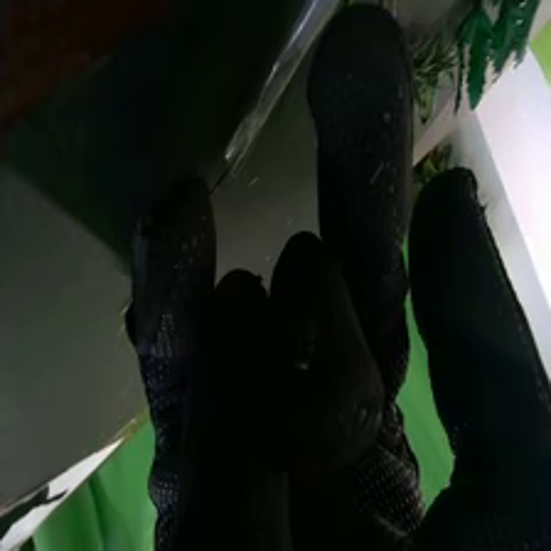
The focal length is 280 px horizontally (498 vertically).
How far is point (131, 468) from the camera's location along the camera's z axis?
49.80 inches

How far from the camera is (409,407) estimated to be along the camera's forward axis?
130.3 cm

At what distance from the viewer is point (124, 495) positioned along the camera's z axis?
124.6cm

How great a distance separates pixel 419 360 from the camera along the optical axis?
132.8 centimetres

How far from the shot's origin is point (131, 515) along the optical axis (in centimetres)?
123.9

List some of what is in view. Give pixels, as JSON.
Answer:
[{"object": "thin sprig", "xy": [434, 67]}]

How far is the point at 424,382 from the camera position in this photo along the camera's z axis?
4.321 ft

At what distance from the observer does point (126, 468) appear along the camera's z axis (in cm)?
126.2

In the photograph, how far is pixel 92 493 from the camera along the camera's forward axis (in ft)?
4.033
